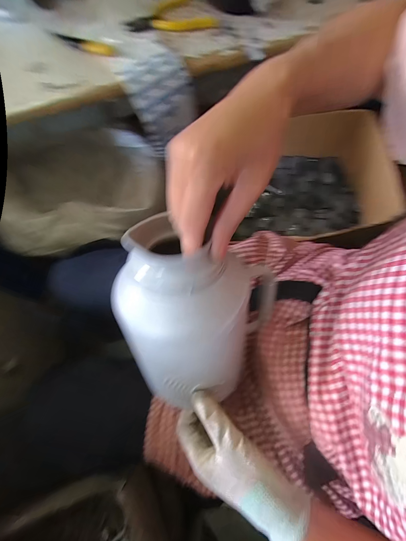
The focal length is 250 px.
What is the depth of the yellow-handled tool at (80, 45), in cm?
47.1
